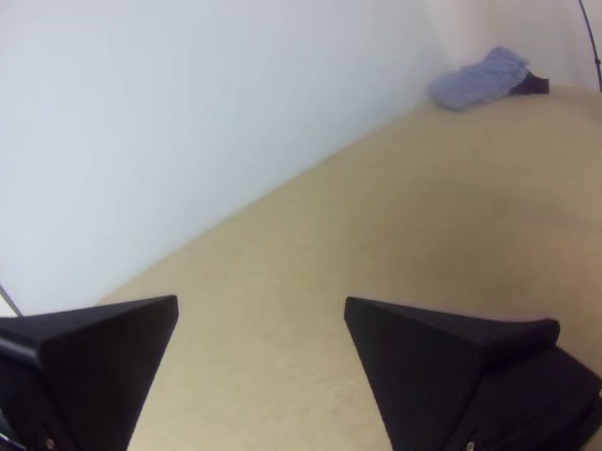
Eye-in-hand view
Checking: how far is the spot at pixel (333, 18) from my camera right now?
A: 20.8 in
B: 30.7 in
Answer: A
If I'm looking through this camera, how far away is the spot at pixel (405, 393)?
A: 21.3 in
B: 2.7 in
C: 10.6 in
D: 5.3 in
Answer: B
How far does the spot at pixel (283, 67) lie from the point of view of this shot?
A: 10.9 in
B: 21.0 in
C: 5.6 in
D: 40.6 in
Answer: B
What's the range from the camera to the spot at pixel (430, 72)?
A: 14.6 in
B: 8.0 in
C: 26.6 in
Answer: C
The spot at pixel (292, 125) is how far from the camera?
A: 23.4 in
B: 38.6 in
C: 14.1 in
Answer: A
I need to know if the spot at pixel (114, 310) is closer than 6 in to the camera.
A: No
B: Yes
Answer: B
